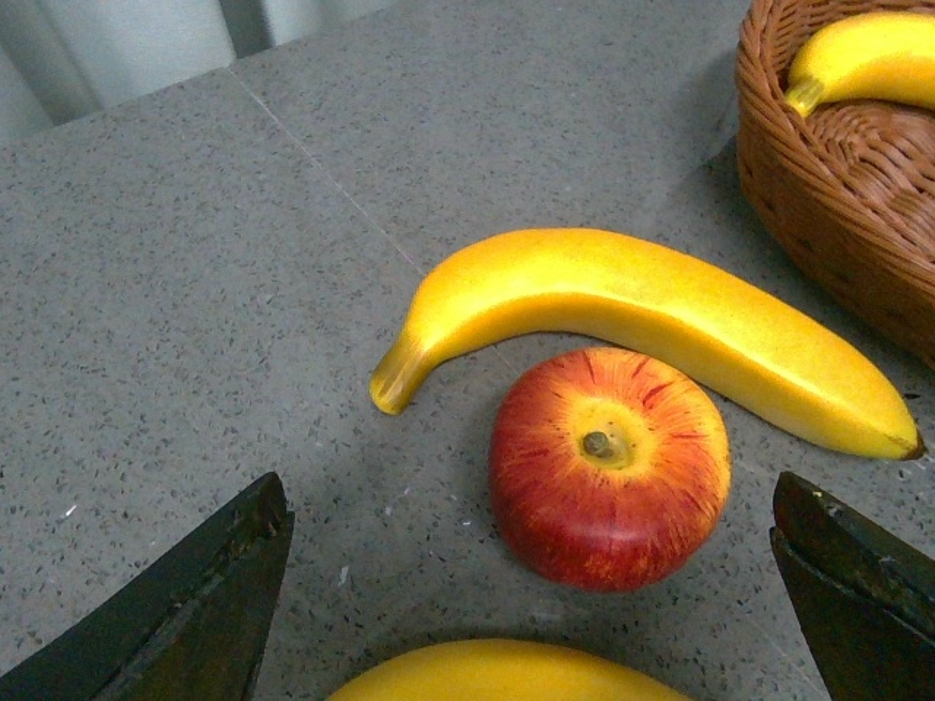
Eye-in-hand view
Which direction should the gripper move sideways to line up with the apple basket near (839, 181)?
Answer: right
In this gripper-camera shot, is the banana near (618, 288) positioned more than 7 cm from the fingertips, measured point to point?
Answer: yes
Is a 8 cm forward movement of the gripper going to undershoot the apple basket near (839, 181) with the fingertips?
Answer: yes
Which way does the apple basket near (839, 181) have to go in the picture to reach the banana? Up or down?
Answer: down
